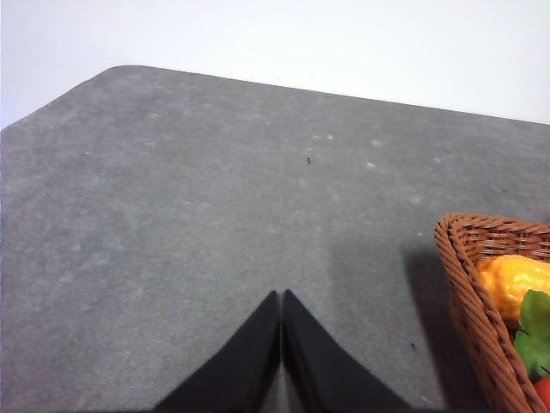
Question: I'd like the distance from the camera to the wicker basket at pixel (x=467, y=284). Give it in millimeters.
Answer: ~224mm.

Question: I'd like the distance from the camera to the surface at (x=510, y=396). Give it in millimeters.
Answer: ~168mm.

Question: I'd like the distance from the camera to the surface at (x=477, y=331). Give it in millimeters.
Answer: ~201mm.

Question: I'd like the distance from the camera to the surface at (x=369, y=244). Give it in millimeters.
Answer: ~352mm.

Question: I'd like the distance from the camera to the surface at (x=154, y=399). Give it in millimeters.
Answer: ~211mm.

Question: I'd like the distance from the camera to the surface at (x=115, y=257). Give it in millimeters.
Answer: ~297mm.

